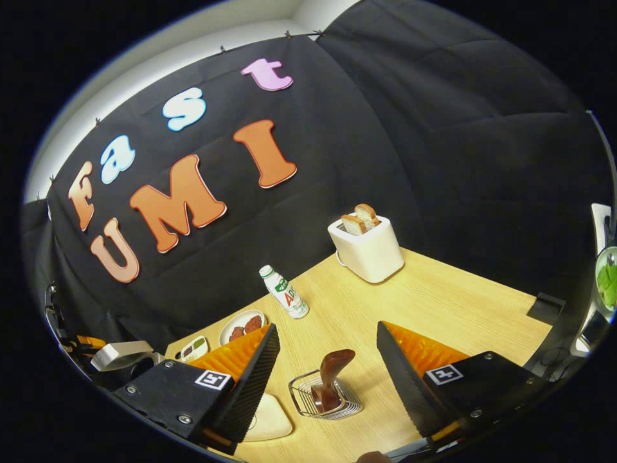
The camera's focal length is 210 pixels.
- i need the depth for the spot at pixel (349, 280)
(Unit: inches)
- 22.8 in
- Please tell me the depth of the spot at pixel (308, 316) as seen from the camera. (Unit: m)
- 0.520 m
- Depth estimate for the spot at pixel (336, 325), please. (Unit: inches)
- 17.1 in
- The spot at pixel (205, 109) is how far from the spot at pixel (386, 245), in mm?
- 887 mm
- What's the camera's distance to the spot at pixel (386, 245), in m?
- 0.456 m
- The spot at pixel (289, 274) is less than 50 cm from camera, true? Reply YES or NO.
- NO
